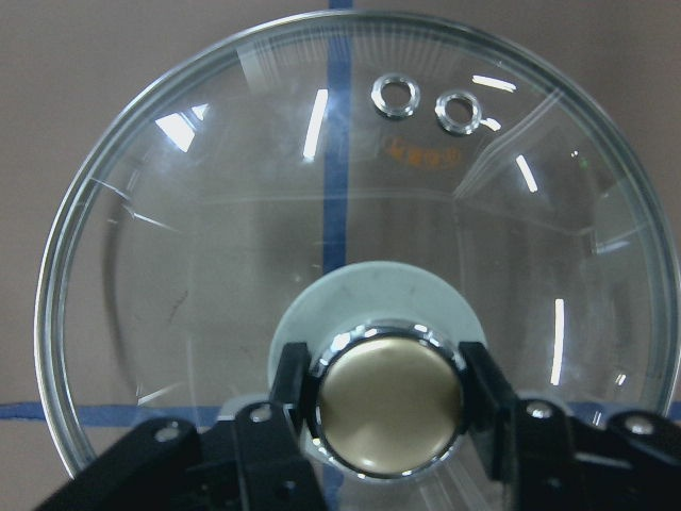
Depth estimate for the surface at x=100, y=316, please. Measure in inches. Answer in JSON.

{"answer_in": 8.4}

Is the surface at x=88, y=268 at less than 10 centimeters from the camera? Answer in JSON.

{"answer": false}

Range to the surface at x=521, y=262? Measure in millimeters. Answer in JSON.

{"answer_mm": 214}

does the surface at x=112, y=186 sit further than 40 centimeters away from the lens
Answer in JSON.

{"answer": false}

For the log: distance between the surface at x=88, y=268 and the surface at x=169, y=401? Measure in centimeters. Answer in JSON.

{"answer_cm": 6.9}

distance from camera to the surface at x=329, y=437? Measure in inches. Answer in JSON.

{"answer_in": 4.9}

